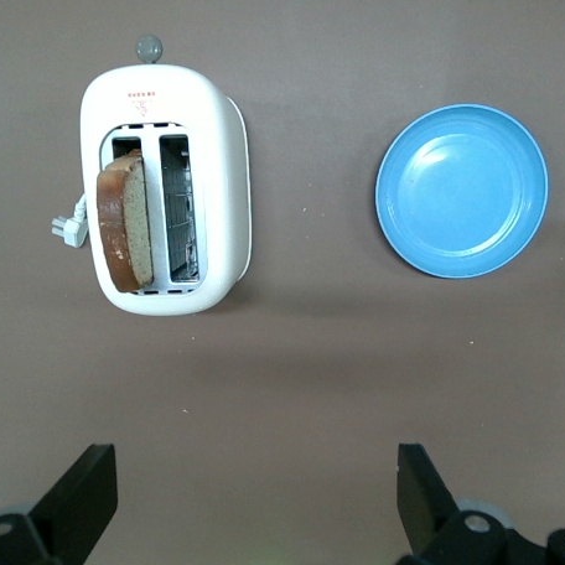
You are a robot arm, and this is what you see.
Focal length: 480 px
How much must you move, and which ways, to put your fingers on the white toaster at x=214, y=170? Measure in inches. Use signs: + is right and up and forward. [-2.2, 5.1, 10.5]
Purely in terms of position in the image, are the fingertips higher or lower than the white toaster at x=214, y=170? lower
